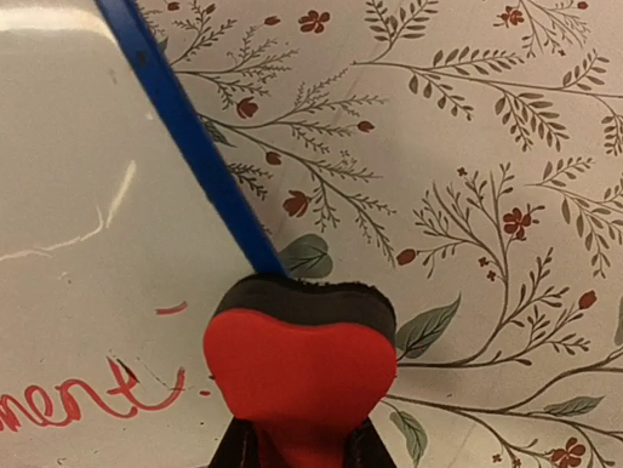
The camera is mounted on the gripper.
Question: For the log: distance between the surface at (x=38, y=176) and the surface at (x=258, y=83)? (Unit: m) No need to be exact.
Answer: 0.14 metres

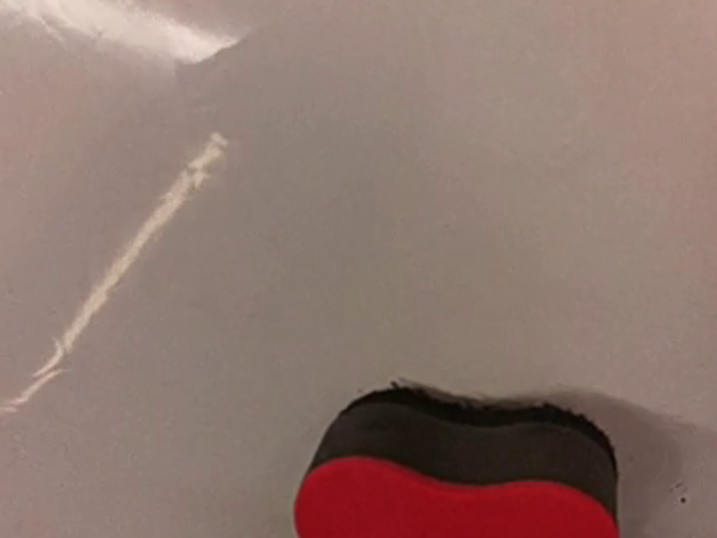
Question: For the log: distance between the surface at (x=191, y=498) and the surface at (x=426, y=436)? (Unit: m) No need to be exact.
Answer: 0.04 metres

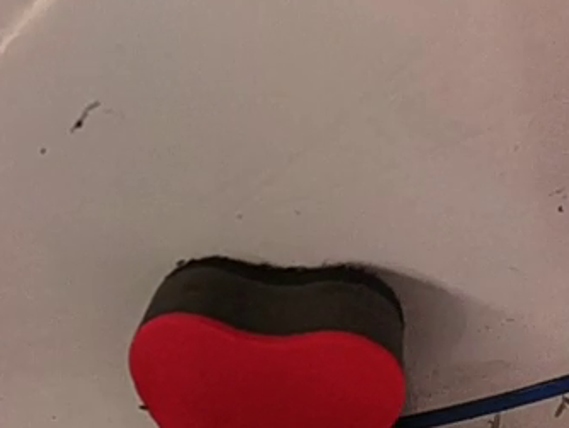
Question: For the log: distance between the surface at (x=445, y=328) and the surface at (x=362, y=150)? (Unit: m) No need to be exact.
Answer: 0.04 metres

